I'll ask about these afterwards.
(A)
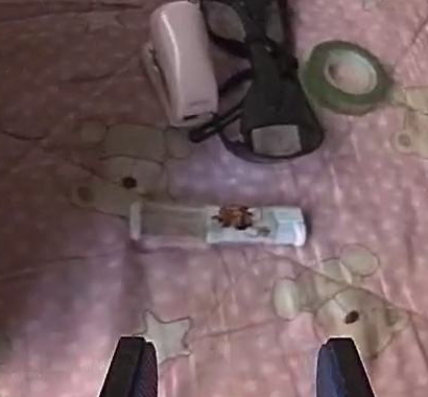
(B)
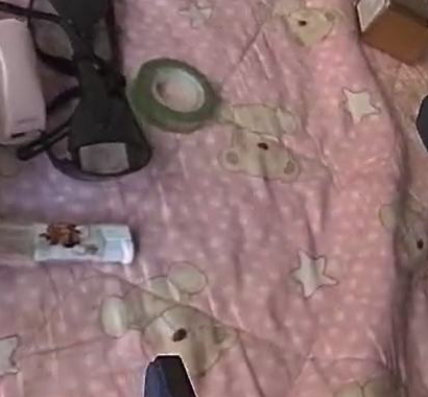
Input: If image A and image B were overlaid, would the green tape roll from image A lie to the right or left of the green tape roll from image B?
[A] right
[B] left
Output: [A]
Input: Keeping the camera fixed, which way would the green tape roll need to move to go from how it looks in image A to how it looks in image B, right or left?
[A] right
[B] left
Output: [B]
